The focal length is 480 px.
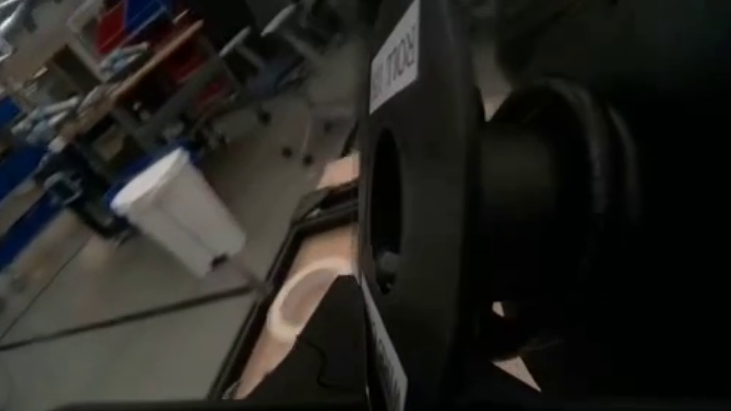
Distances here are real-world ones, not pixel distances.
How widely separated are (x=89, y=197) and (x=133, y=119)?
87.6cm

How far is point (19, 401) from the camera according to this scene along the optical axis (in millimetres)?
2774

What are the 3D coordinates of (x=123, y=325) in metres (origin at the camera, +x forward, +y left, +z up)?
(2.758, 1.465, -0.728)

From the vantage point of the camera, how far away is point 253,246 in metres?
2.588

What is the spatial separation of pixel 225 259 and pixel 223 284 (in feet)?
0.785

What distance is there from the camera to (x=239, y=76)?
11.882ft

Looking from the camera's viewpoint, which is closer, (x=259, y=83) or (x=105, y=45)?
(x=259, y=83)

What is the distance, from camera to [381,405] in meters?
0.088

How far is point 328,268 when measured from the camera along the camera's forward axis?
0.550 m

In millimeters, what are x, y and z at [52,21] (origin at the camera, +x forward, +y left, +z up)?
(4703, 3219, 1894)

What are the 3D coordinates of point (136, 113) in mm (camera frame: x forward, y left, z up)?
(3402, 1681, 677)

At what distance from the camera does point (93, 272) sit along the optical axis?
3802 mm

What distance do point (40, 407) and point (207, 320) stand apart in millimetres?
1286

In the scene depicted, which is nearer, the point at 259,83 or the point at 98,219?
the point at 259,83

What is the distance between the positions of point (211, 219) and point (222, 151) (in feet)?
6.176

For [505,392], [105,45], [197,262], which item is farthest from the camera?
[105,45]

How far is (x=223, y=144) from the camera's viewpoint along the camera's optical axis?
173.45 inches

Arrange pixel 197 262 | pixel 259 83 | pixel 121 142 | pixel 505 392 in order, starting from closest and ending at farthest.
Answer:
pixel 505 392
pixel 197 262
pixel 259 83
pixel 121 142

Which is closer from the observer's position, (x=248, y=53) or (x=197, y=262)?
(x=197, y=262)

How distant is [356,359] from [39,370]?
12.303ft

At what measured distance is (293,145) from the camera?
338.5cm

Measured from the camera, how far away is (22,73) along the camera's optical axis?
14.782 ft

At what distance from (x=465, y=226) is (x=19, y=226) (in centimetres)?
571.5
